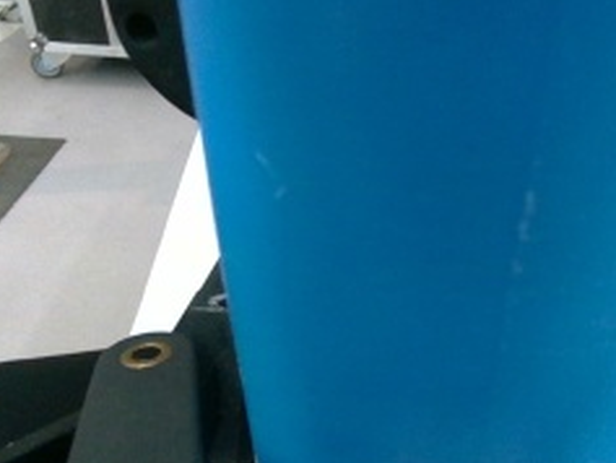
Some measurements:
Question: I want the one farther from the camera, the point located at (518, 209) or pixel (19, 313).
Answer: That would be pixel (19, 313).

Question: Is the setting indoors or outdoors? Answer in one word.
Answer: Indoors

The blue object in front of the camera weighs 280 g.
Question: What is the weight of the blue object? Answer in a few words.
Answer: 280 g

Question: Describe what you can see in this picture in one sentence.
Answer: A large, smooth blue surface with a few pale scuff marks fills the right side of the view, with black gripper-like parts at the left and a grey floor and a caster wheel in the background.

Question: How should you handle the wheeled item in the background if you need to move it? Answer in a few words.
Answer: Roll it slowly on its casters.

